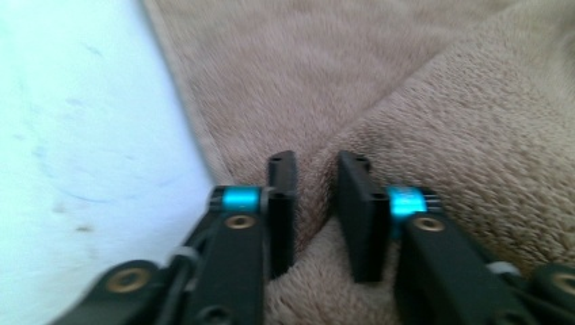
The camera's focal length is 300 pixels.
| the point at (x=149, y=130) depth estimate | 137 millimeters |
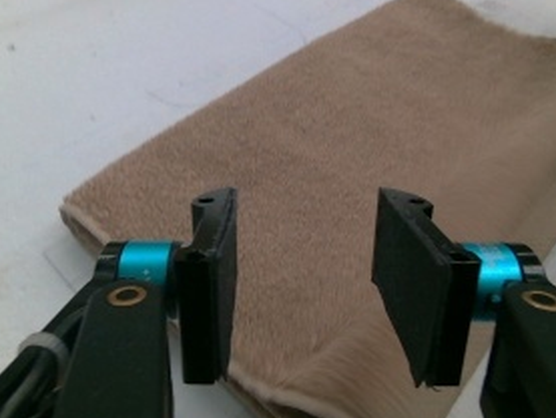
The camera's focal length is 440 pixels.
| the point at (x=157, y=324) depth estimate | 62 millimeters |
